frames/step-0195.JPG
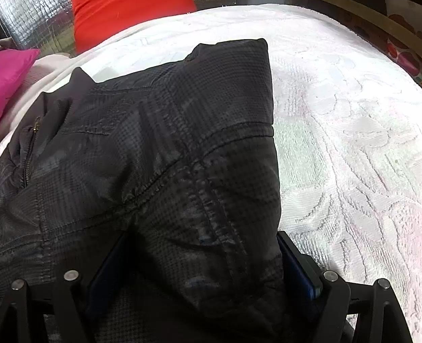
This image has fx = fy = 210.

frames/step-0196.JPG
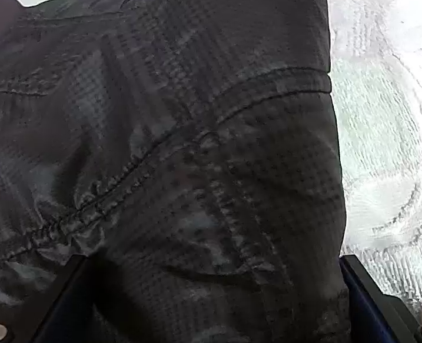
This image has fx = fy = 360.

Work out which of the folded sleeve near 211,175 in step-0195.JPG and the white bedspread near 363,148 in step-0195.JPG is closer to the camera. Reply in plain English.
The folded sleeve.
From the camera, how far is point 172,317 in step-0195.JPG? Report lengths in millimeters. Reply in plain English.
Close to 83 millimetres.
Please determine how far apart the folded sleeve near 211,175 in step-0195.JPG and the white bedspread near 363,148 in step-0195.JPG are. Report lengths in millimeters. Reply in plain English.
Best guess: 132 millimetres.
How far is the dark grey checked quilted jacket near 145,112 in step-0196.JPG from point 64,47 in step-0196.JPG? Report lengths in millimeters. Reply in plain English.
Around 93 millimetres.
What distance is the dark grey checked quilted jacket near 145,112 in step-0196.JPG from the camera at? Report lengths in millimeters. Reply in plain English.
I'd say 112 millimetres.
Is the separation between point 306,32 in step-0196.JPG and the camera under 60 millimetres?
Nope
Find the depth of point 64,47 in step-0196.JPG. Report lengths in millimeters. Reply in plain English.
I'd say 171 millimetres.
